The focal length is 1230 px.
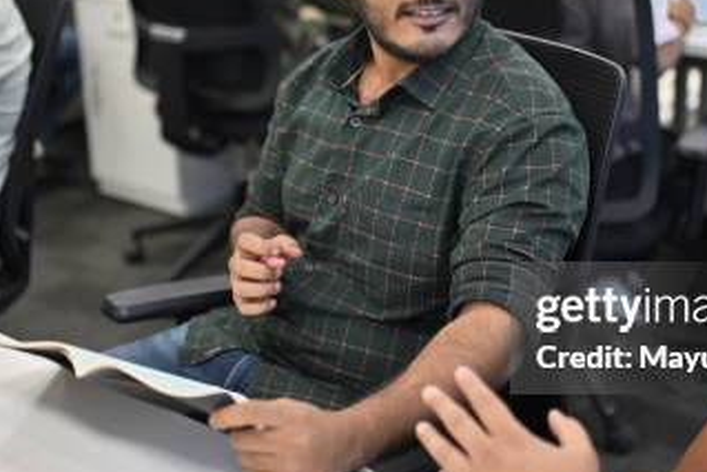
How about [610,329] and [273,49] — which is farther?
[273,49]

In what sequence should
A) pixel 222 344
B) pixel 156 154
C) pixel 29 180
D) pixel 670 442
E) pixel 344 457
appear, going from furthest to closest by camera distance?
pixel 156 154
pixel 670 442
pixel 29 180
pixel 222 344
pixel 344 457

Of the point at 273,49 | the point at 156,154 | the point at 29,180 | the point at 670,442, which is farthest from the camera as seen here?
the point at 156,154

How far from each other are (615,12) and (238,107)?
110 cm

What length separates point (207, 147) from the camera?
2957 millimetres

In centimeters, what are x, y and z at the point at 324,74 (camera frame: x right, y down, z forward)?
(-3, -19, 147)

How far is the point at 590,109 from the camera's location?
4.52ft

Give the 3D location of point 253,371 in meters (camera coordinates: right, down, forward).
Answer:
(-0.12, 0.16, 1.44)

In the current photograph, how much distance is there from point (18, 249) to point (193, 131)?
39.8 inches

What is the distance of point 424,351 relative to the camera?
1.21m

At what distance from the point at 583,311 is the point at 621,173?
927 millimetres

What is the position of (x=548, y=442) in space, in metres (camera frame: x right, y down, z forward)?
(0.14, 0.15, 0.90)

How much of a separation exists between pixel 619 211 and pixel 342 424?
1.23m

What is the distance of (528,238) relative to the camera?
1.24m

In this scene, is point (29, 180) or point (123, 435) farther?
point (29, 180)

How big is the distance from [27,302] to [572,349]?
6.52ft

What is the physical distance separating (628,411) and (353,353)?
1204 mm

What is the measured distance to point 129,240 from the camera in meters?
3.36

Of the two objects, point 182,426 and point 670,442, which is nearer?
point 182,426

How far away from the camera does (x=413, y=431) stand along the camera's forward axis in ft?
3.74

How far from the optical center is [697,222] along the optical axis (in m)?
2.25

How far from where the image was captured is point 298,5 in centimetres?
306

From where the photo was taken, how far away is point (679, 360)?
4.46 feet
